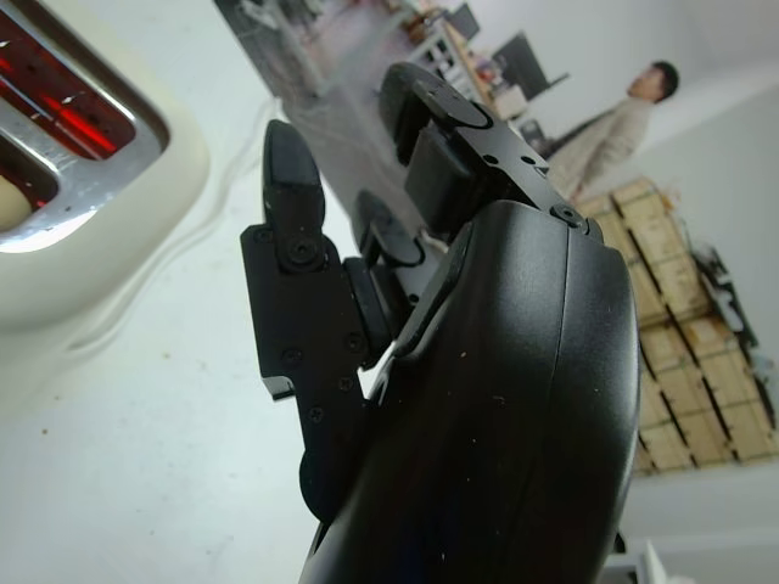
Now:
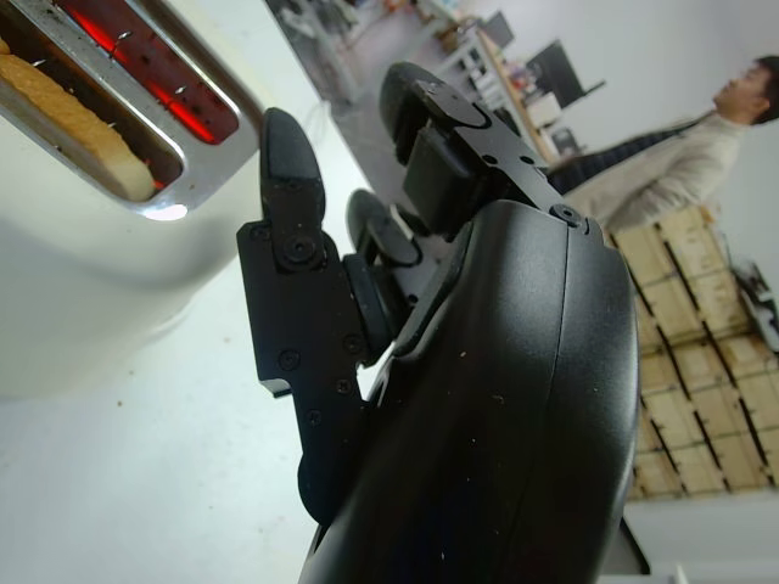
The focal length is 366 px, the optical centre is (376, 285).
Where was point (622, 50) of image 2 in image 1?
[585, 42]
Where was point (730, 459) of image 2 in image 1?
[696, 436]
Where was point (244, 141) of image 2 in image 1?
[141, 151]
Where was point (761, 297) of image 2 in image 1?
[720, 280]
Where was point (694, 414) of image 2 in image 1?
[660, 394]
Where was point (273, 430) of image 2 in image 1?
[221, 446]
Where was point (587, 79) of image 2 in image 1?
[551, 72]
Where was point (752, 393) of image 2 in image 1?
[714, 372]
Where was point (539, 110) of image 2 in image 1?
[506, 102]
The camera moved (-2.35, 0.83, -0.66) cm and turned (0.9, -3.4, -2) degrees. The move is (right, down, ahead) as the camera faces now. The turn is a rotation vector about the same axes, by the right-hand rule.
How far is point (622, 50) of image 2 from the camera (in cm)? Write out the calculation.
Match in image 1: (585, 42)
Lens distortion: small
Without the rotation = (585, 42) rotated by (-0.9, 3.4, 2) degrees = (621, 49)
Parallax in x = 621 - 622 = -1 px, too small to triangulate
Estimated depth ~ 254.9 cm
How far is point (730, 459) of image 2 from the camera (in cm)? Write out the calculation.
Match in image 1: (696, 436)
Lens distortion: too large to triangulate
Estimated depth ~ 232.7 cm
